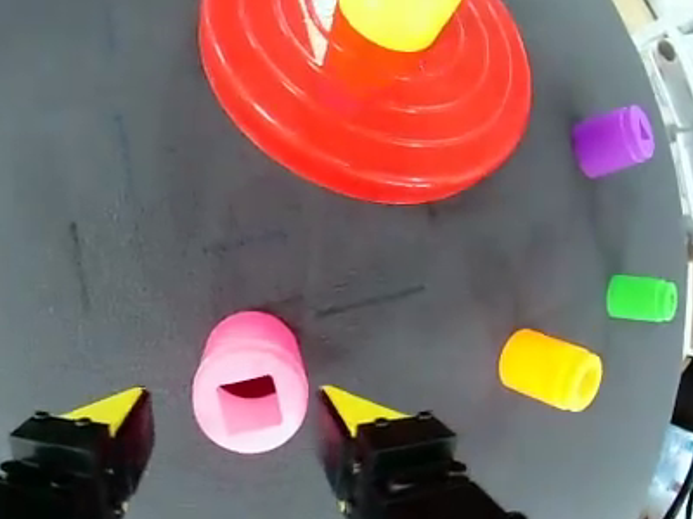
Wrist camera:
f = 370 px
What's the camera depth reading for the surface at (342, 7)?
129 mm
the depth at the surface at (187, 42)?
138 mm
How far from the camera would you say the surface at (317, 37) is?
129 mm
